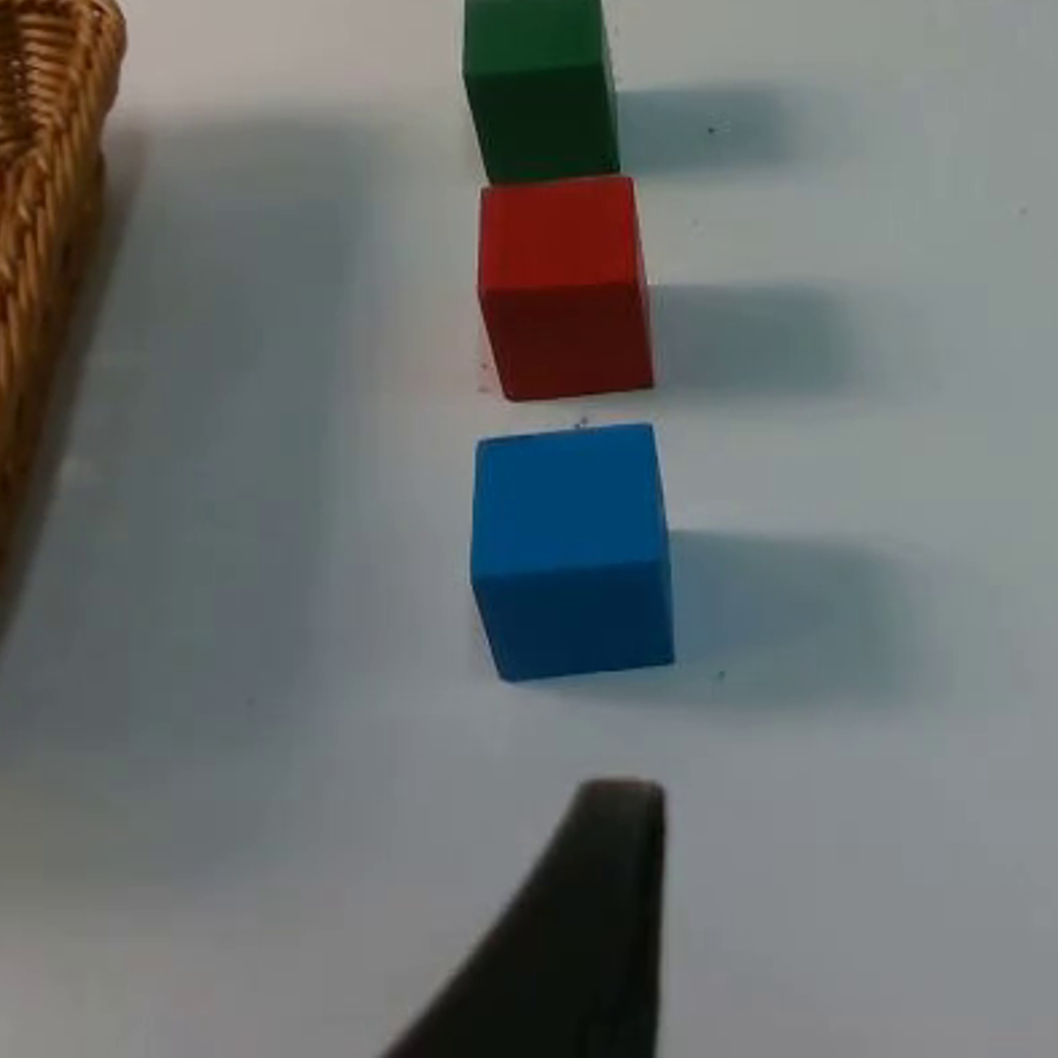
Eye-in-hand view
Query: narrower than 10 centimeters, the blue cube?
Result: yep
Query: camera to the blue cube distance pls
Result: 41.4 centimeters
